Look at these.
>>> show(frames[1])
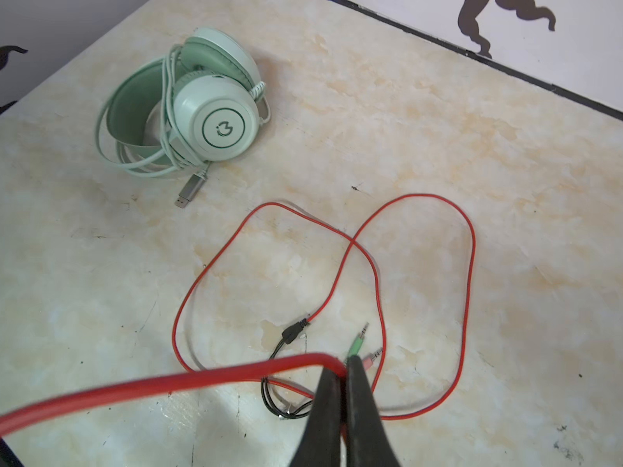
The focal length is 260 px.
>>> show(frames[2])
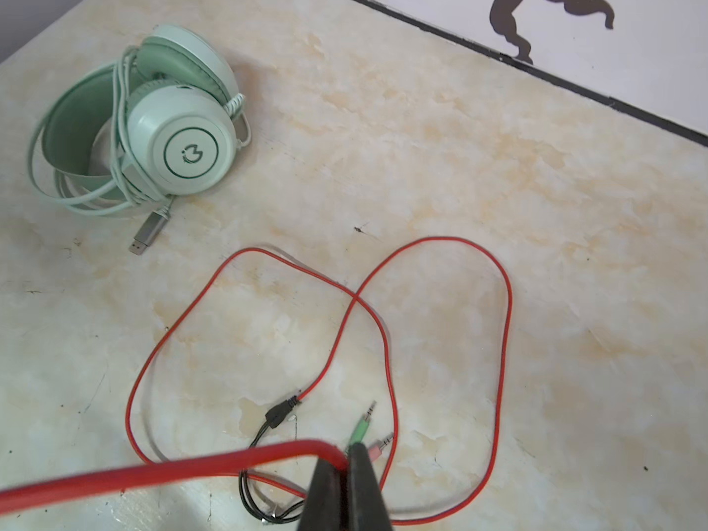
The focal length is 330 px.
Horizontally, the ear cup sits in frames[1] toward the left.
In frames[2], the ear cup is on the left.
